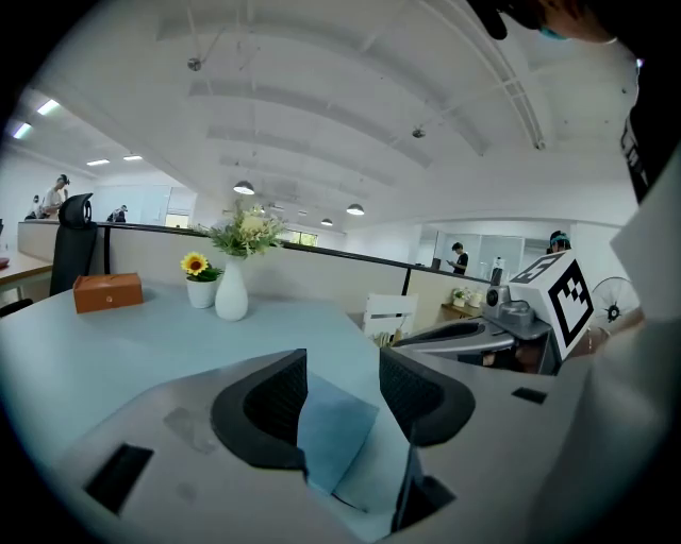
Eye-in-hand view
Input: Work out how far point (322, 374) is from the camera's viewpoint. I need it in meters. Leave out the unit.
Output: 0.31
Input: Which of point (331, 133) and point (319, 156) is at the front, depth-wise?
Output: point (331, 133)
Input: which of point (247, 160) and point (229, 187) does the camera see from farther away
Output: point (229, 187)
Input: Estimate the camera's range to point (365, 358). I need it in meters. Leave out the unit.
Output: 0.39
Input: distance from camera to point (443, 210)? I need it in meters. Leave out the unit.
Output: 3.42
